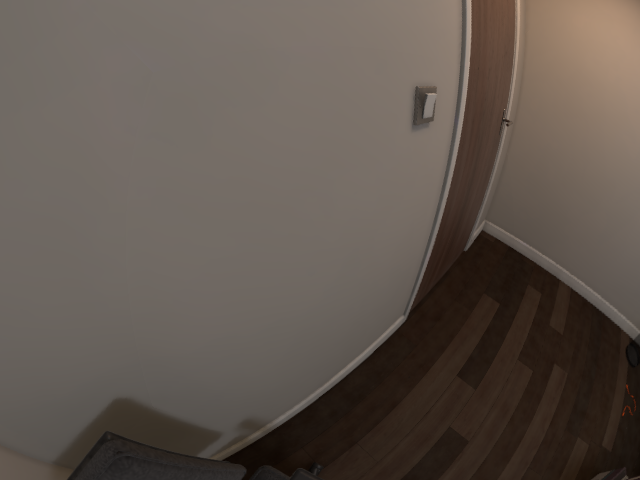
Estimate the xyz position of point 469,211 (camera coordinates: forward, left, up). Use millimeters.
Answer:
(1194, -829, 158)

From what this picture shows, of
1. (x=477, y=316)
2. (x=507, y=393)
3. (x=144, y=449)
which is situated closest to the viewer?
(x=144, y=449)

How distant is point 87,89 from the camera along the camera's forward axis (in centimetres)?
12.0

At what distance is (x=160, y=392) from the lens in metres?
0.353

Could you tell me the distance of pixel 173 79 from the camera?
0.569ft

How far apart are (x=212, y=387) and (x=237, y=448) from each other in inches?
26.50

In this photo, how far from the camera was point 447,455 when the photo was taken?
27.90 inches

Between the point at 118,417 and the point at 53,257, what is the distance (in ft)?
1.324

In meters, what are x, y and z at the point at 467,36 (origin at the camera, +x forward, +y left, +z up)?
(0.403, -0.381, 0.526)

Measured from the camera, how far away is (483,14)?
1.386 feet

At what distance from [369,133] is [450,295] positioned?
1.356m

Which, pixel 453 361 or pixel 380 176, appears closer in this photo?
pixel 380 176

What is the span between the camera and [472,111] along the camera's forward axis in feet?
2.107

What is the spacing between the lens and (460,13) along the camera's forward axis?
14.23 inches

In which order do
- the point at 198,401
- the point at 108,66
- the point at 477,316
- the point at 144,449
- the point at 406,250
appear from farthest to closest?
the point at 477,316
the point at 406,250
the point at 198,401
the point at 144,449
the point at 108,66

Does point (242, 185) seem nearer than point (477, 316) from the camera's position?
Yes

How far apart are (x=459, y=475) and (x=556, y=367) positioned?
0.890m

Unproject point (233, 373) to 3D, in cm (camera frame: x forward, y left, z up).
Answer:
(48.0, 19.6, -30.2)

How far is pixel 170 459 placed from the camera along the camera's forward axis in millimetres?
213

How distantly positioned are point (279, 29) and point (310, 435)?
1.304 metres

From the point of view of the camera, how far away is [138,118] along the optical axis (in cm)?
17.1

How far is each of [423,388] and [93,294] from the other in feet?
4.246

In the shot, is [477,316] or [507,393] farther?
[477,316]
